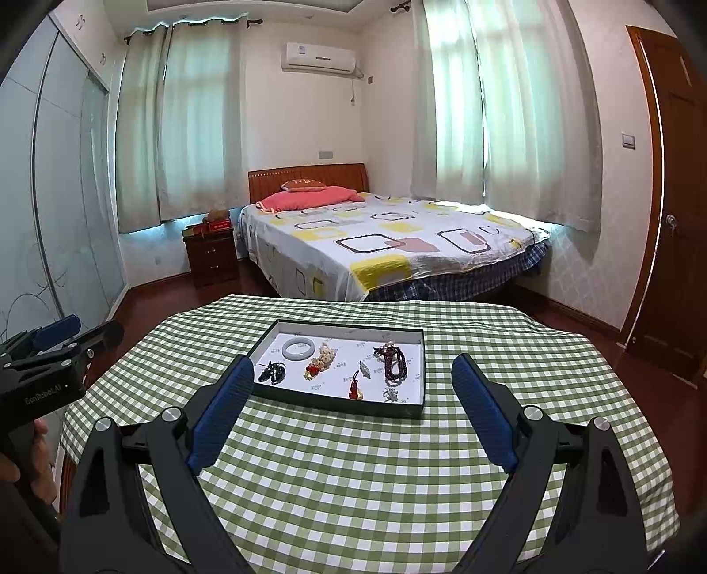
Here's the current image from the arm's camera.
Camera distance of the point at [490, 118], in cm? 147.2 cm
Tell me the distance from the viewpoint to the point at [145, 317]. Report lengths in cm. 167.3 cm
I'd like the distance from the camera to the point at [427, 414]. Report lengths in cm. 38.5 cm
